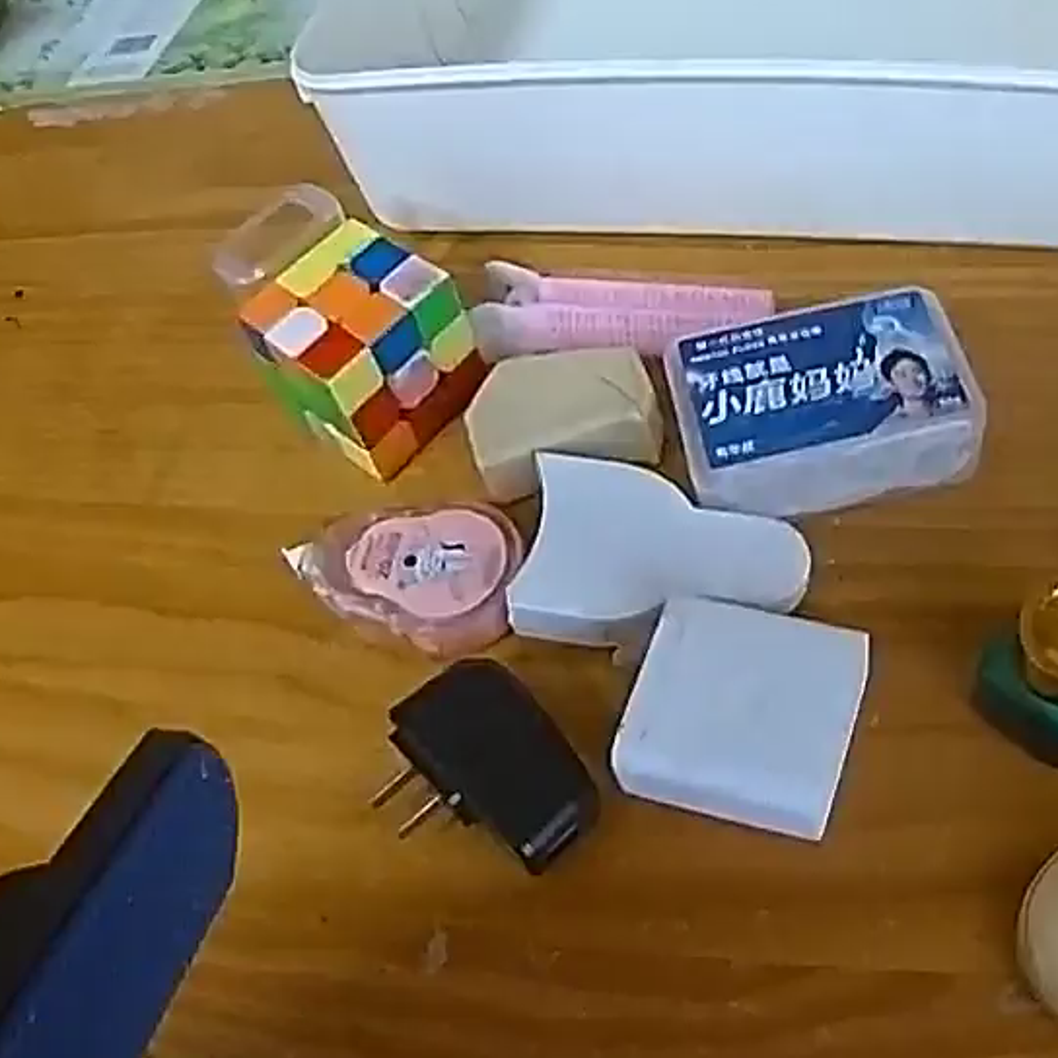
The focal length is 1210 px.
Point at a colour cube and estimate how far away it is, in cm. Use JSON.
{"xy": [362, 335], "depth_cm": 36.4}
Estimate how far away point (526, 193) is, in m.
0.44
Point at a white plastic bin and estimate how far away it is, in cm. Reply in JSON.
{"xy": [870, 10], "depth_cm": 53.5}
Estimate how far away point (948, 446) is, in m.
0.35
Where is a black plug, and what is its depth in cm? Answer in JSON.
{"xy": [493, 765], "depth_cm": 30.3}
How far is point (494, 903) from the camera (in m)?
0.30
